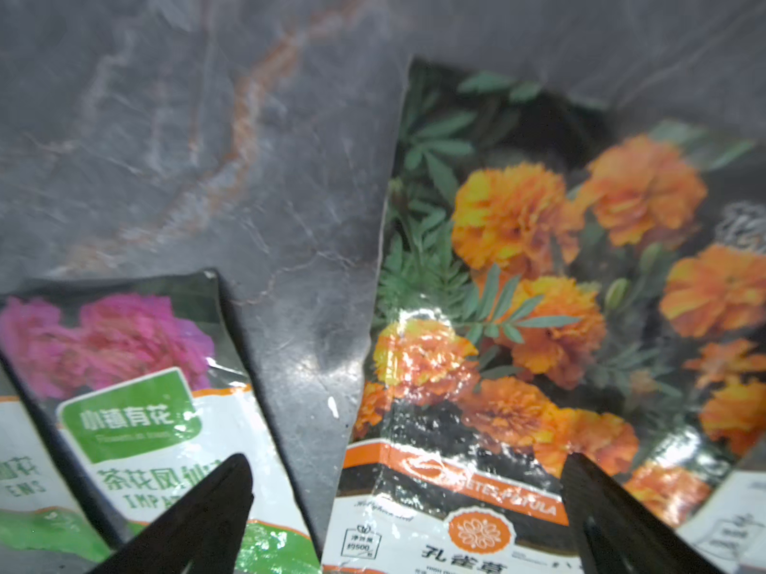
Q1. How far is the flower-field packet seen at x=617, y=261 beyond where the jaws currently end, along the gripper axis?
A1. 0.012 meters

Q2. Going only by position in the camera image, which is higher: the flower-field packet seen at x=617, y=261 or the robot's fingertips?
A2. the flower-field packet seen at x=617, y=261

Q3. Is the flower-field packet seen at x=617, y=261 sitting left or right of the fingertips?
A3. right

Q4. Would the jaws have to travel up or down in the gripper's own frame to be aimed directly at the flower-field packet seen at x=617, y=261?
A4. up

